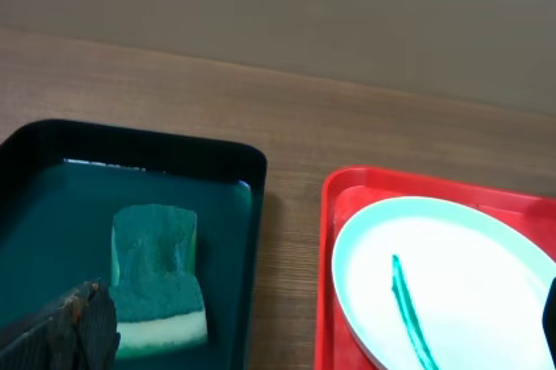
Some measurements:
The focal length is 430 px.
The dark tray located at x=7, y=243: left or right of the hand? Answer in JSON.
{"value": "left"}
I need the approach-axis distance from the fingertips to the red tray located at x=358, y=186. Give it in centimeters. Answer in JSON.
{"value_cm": 27.6}
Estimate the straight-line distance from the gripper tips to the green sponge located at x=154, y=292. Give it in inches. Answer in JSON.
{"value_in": 6.9}
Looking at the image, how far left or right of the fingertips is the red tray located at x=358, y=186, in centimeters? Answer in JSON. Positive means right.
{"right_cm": 2.6}
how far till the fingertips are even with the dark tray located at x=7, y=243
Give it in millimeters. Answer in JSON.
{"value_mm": 147}
